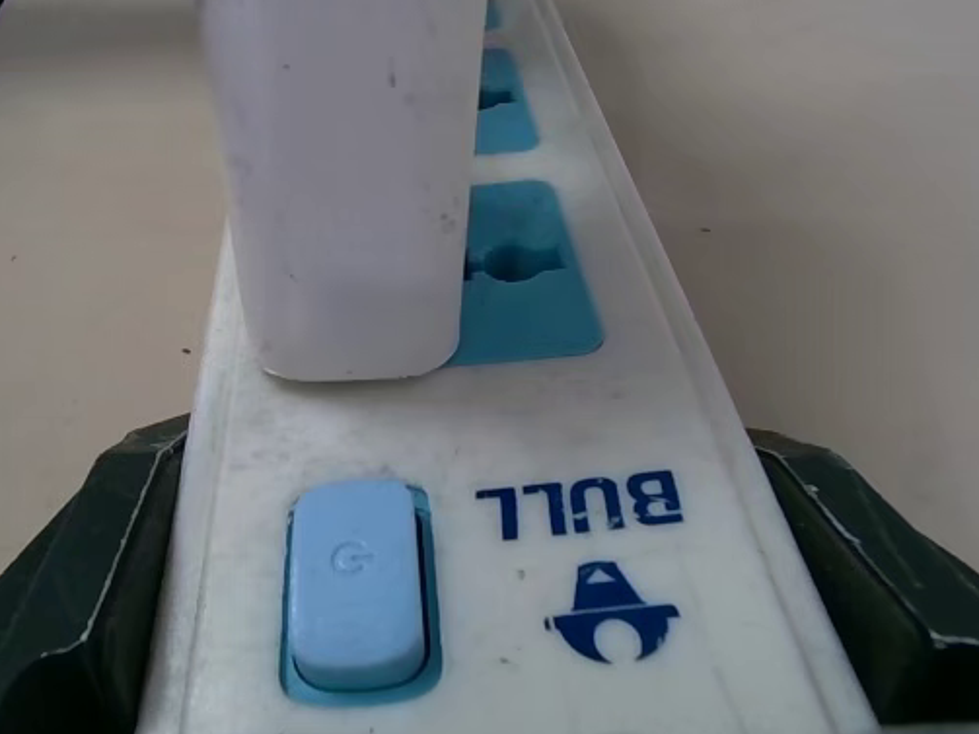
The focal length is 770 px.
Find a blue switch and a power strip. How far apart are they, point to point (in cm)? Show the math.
Blue switch: pixel (351, 583), depth ≈ 6.4 cm
Power strip: pixel (555, 388), depth ≈ 7.8 cm
Offset in the image plane ≈ 2.6 cm
Depth offset = 7.8 − 6.4 = 1.4 cm
Straight-line distance = √(offset in the image plane² + depth offset²) = √(2.6² + 1.4²) = 3.0 cm
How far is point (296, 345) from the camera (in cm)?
7.6
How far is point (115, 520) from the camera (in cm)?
6.9
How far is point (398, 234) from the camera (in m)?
0.070
